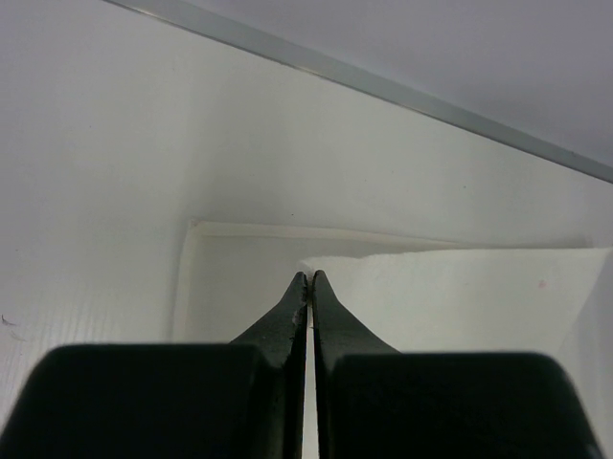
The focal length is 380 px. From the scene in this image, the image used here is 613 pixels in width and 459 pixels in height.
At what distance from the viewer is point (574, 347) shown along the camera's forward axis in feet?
1.358

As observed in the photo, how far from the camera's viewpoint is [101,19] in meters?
0.268

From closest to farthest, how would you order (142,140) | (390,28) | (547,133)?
1. (142,140)
2. (390,28)
3. (547,133)

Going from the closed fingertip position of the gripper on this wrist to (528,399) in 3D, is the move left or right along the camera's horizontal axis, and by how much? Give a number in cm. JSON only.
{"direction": "right", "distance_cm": 2.0}

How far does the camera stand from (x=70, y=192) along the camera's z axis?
243mm

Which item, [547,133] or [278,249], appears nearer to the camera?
[278,249]

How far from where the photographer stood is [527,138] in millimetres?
443

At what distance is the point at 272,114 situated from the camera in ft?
1.016

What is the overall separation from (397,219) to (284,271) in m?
0.120

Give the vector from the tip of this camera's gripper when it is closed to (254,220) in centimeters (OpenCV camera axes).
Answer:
(-4.3, -2.7, 14.0)

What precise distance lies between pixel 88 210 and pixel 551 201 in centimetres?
47.0

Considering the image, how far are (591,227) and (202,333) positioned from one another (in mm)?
475

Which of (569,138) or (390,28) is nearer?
(390,28)

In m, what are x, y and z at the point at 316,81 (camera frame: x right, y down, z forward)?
(0.004, -0.133, 0.331)

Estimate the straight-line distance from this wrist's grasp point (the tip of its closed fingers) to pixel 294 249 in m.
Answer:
0.150

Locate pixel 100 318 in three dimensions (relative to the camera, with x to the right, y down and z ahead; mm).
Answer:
(-136, 56, 239)

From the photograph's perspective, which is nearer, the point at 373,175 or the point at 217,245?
the point at 217,245

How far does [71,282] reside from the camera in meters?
0.236

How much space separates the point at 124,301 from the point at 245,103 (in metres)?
0.174

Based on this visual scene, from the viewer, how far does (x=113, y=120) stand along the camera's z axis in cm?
26.1

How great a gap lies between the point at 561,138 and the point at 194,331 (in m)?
0.459

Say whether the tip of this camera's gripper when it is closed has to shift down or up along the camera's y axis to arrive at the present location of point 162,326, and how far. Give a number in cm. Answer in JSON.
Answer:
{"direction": "down", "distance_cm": 4.6}

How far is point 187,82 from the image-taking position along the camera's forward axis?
285mm

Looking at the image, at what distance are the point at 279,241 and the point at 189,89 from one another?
0.444 ft

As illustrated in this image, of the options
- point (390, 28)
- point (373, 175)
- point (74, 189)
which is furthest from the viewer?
point (373, 175)

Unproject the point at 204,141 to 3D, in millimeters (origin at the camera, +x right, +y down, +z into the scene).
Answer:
(-81, -69, 284)

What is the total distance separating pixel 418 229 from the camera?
0.352 m
